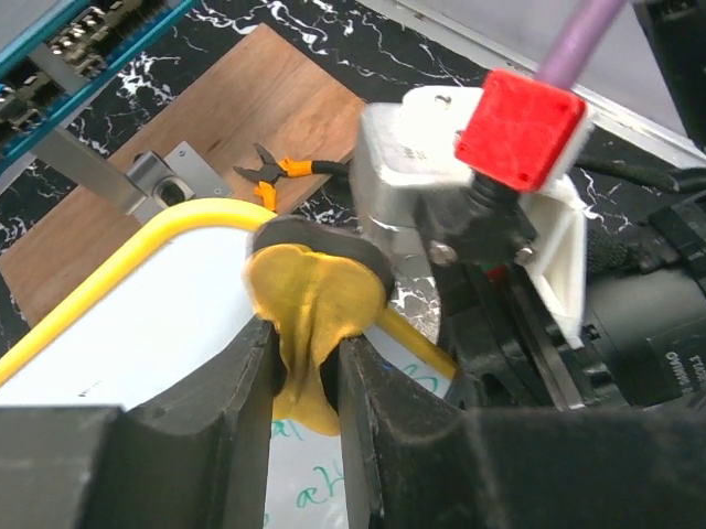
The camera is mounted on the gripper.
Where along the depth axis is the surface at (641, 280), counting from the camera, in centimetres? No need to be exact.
15 centimetres
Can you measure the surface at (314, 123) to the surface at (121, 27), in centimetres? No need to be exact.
31 centimetres
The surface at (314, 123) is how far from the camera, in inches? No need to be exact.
20 inches
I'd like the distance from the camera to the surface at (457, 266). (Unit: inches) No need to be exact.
6 inches
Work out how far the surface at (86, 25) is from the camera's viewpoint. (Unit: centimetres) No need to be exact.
21 centimetres
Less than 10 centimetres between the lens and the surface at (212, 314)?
no
